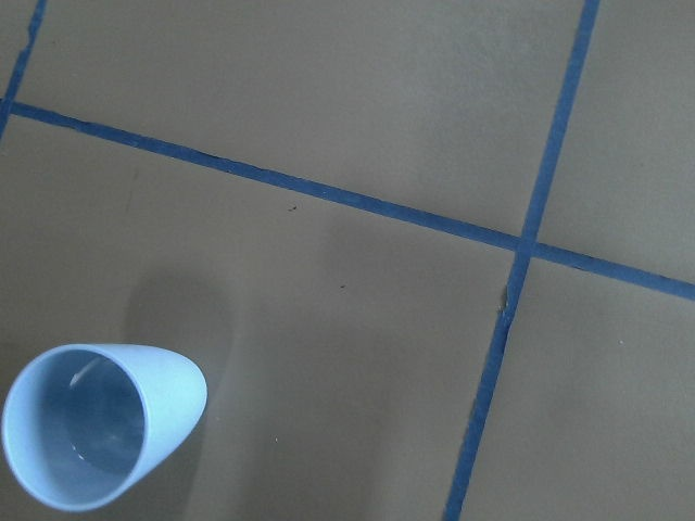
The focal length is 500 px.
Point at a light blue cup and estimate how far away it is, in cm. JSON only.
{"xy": [95, 413], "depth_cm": 31.7}
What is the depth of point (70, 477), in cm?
26.6
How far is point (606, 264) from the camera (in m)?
0.328
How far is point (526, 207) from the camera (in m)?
0.337
